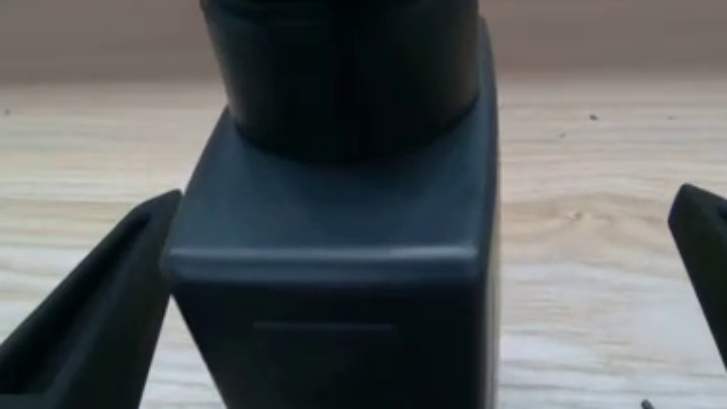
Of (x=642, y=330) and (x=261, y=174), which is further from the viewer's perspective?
(x=642, y=330)

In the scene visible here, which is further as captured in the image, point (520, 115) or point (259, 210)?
point (520, 115)

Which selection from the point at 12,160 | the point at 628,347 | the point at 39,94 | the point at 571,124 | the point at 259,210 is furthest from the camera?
the point at 39,94

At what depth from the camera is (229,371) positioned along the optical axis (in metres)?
0.073

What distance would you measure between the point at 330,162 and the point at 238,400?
0.032m

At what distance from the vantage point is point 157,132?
0.287 m

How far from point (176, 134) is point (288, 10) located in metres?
0.236

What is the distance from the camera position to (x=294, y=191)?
0.222 feet

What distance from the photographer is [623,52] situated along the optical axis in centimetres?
28.2

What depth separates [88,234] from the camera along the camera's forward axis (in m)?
0.239

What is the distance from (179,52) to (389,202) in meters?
0.313

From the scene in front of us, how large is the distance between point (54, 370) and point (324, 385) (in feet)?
0.123

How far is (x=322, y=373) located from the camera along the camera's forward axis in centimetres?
7.1

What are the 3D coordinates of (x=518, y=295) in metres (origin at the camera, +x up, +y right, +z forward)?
(-0.028, 0.047, 0.186)

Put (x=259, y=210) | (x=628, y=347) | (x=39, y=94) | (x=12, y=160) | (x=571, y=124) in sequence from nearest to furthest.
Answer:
1. (x=259, y=210)
2. (x=628, y=347)
3. (x=571, y=124)
4. (x=12, y=160)
5. (x=39, y=94)

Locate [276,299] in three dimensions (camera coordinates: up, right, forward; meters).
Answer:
(-0.010, -0.009, 0.064)

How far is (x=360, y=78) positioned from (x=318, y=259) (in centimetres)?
1.9

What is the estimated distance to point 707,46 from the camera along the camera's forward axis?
0.906ft

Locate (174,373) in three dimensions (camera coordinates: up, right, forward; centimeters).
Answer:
(-5.0, -5.6, 18.4)

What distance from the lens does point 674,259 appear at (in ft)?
0.615

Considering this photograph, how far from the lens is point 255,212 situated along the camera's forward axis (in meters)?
0.067

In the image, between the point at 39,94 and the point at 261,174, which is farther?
the point at 39,94

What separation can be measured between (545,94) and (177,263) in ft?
0.750
